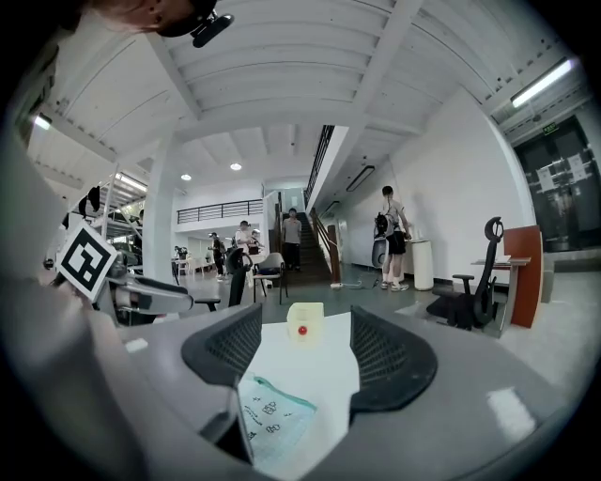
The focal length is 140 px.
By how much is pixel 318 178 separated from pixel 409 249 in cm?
272.6

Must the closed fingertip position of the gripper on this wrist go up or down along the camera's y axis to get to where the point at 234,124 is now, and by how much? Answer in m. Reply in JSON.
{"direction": "up", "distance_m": 1.397}

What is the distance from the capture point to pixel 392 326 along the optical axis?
5.2cm

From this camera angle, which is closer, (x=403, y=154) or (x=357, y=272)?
(x=403, y=154)

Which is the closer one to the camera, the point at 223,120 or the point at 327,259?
the point at 223,120

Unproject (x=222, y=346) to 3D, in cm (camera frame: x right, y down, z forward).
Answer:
(-3.9, 5.3, 5.2)

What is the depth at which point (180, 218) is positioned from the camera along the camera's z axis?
4.266 m

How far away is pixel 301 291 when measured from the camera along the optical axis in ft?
8.424

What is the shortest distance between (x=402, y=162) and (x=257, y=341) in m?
3.140

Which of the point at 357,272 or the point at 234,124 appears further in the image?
the point at 357,272

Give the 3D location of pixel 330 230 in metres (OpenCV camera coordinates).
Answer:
(0.588, -0.117, 3.131)

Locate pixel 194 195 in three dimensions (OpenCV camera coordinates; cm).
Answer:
(-413.8, -151.6, 445.0)

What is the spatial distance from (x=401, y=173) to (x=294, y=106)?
7.172 feet

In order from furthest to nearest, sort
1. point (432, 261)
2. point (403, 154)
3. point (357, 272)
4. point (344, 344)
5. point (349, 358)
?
point (357, 272), point (403, 154), point (432, 261), point (344, 344), point (349, 358)

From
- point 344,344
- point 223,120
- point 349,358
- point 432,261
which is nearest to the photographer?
point 349,358

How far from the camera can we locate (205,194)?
4.503 metres

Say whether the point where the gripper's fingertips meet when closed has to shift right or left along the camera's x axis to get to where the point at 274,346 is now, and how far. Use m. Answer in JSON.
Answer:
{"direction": "left", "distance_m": 0.093}

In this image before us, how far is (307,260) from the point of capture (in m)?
3.728

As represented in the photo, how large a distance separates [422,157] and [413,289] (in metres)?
2.111

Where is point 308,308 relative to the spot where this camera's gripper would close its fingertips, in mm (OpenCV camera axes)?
(24, 217, 381)

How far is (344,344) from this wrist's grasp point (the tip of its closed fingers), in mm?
428

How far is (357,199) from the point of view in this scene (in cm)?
390.0

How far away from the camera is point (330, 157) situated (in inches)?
99.25

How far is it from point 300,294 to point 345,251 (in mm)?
2866

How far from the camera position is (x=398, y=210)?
2.036 metres

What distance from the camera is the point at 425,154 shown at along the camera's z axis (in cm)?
161.6

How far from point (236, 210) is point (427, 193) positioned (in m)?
5.117
